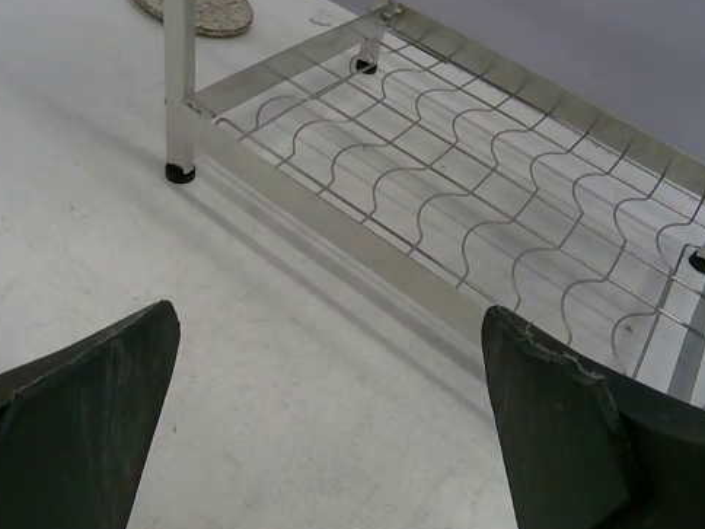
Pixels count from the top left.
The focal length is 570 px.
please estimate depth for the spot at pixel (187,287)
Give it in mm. Around 381 millimeters.
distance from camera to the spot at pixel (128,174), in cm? That's 43.8 centimeters.
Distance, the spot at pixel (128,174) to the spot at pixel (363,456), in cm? Looks like 27.6 centimeters.
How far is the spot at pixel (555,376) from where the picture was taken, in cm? Around 9.9 centimeters.
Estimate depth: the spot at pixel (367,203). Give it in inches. Somewhere near 18.4 inches.
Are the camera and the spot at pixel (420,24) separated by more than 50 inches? No
